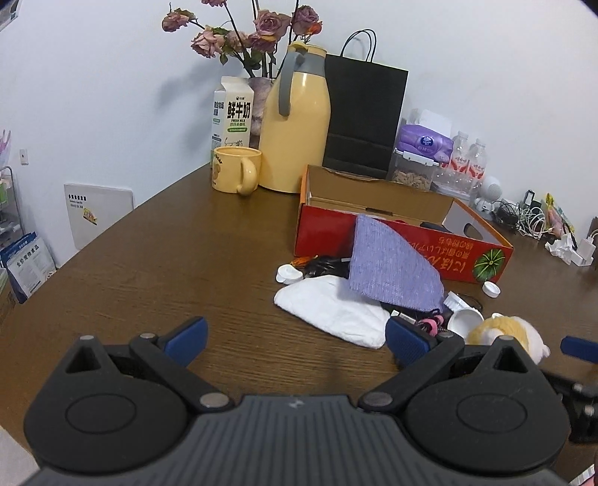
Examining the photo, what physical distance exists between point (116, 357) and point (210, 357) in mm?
135

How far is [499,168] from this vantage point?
2.273 feet

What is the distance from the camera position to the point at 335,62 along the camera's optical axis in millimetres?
552

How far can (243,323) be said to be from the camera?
242 millimetres

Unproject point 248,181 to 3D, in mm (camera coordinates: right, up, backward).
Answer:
(-84, 119, -472)

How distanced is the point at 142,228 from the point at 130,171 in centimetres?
65.3

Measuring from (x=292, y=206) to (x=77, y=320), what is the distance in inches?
15.50

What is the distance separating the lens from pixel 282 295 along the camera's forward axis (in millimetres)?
269

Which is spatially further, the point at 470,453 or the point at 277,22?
the point at 277,22

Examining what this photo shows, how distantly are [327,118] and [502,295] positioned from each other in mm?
461

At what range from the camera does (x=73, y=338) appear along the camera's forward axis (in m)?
0.180

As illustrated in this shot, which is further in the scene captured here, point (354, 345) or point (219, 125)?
point (219, 125)

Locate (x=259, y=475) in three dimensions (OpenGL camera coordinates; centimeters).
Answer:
(-0.7, -3.9, -3.7)

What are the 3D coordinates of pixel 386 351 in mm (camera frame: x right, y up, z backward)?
(81, -92, -234)

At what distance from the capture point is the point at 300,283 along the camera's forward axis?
0.284 m

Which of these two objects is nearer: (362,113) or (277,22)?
(277,22)

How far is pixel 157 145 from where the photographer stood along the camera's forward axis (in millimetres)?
789

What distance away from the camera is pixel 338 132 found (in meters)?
0.630

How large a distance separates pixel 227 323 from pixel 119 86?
94.8 cm

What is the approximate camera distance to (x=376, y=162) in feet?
2.116

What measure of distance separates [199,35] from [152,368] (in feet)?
2.056

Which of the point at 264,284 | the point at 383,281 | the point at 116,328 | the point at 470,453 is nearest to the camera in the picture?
the point at 470,453

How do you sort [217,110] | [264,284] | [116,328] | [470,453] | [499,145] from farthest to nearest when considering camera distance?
[499,145] → [217,110] → [264,284] → [116,328] → [470,453]
